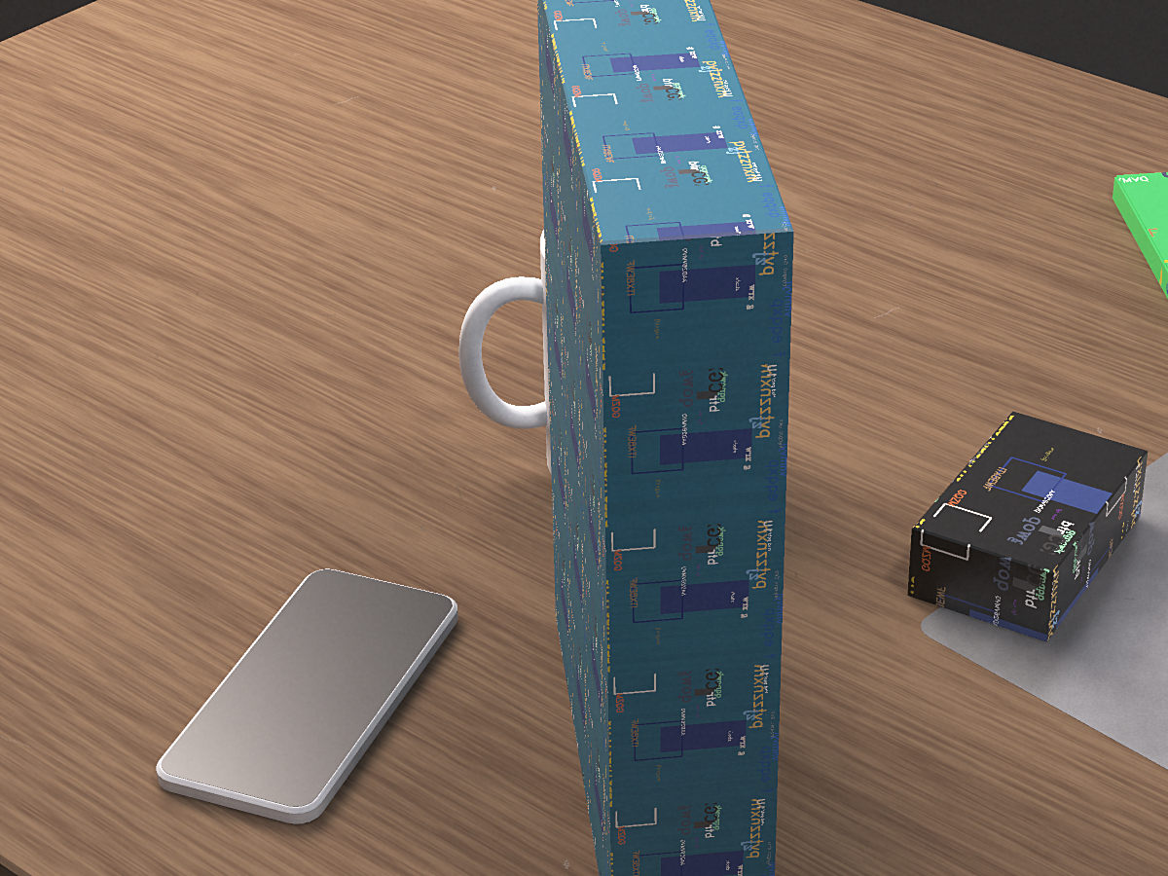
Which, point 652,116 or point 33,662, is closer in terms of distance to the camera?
point 652,116

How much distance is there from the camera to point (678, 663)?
85.9cm

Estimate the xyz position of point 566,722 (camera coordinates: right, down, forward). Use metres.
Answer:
(-0.007, 0.111, 1.034)

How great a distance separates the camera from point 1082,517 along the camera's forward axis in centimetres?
108.1

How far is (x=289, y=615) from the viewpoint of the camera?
1.081 m

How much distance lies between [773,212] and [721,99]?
0.248 ft

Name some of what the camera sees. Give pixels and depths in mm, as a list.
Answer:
- phone (309, 696): 1037 mm

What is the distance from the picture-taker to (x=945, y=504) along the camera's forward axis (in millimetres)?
1090

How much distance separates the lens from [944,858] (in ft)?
3.170

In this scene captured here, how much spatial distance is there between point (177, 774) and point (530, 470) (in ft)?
0.812

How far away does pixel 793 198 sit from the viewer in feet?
4.540

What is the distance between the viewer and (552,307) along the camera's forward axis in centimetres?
97.6

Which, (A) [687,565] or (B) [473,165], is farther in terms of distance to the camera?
(B) [473,165]

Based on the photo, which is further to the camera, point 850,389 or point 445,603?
point 850,389

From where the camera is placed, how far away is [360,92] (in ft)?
4.906

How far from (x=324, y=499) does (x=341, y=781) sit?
19.2cm

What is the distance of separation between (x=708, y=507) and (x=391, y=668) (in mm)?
262

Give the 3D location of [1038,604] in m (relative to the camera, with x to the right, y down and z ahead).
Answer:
(0.181, 0.067, 1.062)
